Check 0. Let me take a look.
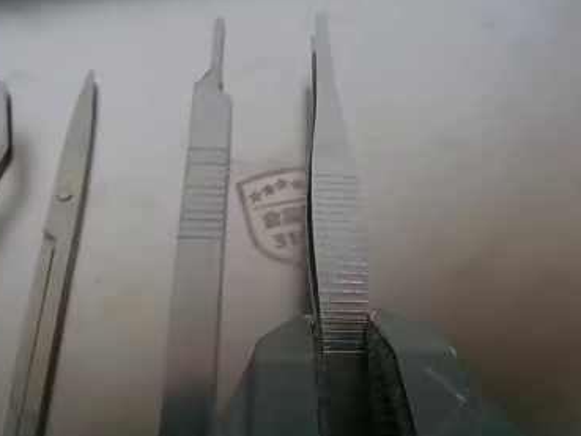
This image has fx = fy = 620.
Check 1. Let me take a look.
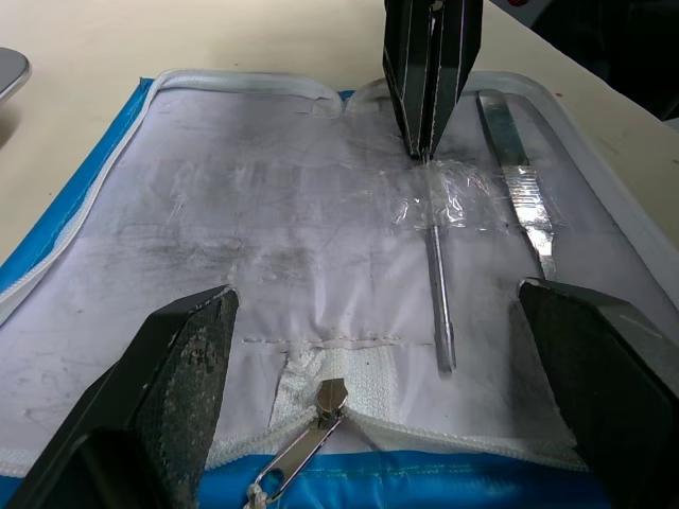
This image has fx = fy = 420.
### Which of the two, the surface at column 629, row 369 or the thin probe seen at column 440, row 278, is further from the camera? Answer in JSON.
{"estimate": "thin probe seen at column 440, row 278"}

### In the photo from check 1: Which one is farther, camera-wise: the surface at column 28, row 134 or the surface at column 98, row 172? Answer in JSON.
{"estimate": "surface at column 28, row 134"}

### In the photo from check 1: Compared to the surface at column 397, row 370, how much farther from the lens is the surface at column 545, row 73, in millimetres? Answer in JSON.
{"estimate_mm": 104}

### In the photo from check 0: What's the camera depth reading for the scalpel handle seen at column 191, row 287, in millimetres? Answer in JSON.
{"estimate_mm": 117}

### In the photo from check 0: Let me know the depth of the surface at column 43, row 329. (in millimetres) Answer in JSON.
{"estimate_mm": 110}

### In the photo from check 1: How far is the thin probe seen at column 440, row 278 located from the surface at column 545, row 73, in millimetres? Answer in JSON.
{"estimate_mm": 146}

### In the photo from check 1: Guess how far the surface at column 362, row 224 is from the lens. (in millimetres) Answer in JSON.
{"estimate_mm": 123}

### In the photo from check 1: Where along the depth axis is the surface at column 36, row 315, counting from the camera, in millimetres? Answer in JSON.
{"estimate_mm": 106}

